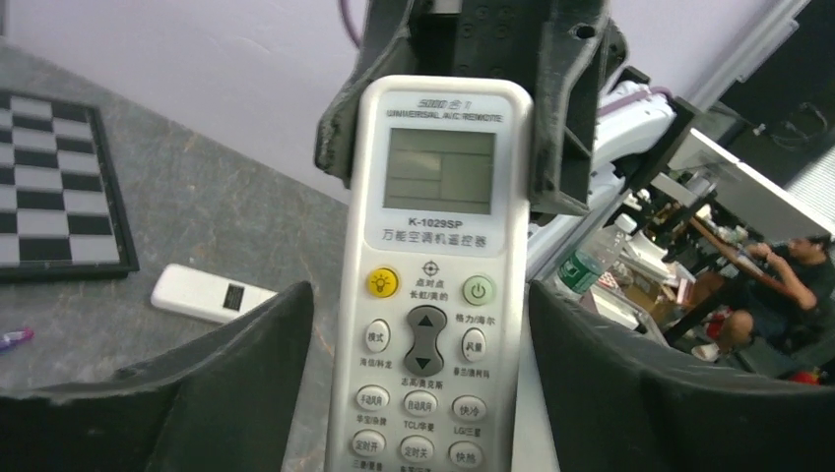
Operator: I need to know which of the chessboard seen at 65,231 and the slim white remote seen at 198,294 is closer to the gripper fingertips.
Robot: slim white remote
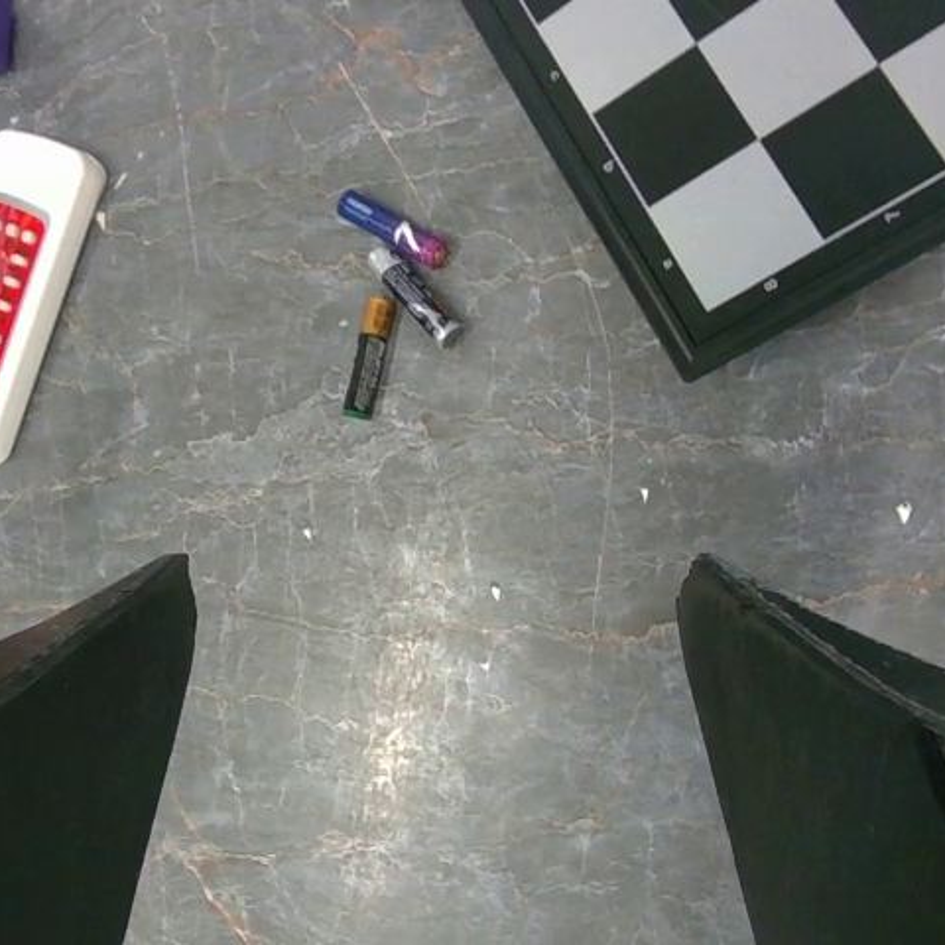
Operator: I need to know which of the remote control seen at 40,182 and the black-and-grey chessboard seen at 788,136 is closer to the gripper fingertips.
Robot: black-and-grey chessboard
